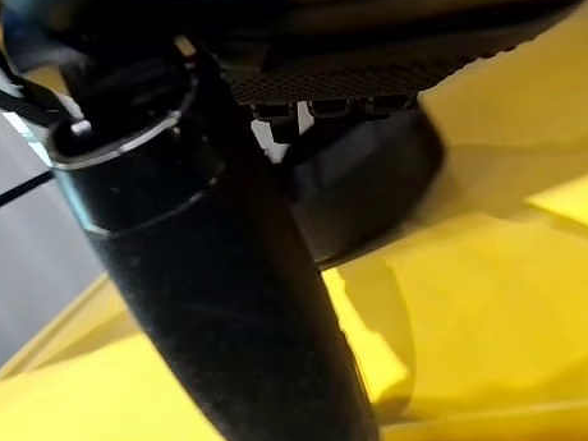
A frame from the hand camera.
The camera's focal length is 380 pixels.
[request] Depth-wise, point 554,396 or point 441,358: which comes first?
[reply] point 554,396
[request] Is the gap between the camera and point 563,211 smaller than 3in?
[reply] no
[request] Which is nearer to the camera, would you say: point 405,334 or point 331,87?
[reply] point 331,87
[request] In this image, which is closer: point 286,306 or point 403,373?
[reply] point 286,306
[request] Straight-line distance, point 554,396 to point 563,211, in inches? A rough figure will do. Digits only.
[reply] 3
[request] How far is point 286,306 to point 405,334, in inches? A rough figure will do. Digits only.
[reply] 3
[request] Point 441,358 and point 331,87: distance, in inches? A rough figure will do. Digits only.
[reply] 3
